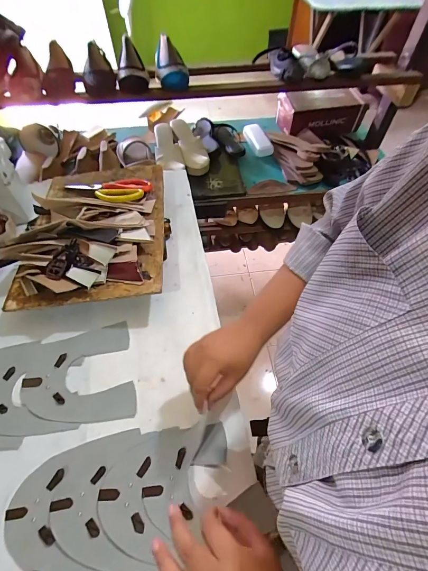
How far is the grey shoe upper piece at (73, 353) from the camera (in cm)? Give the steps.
Edge pixels: (20, 393), (136, 393)
True size across the view ≈ 17.9 cm
Apparent size = 136 - 20 = 116 px
Focal length ≈ 300 px
Depth = focal length · true size / apparent size = 300 · 17.9 / 116 = 46.3 cm
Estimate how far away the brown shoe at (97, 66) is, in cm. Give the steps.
Edge pixels: (93, 41), (96, 98)
True size across the view ≈ 14.7 cm
Apparent size = √((96 - 93)² + (98 - 41)²) = 57 px
Depth = focal length · true size / apparent size = 300 · 14.7 / 57 = 77.4 cm
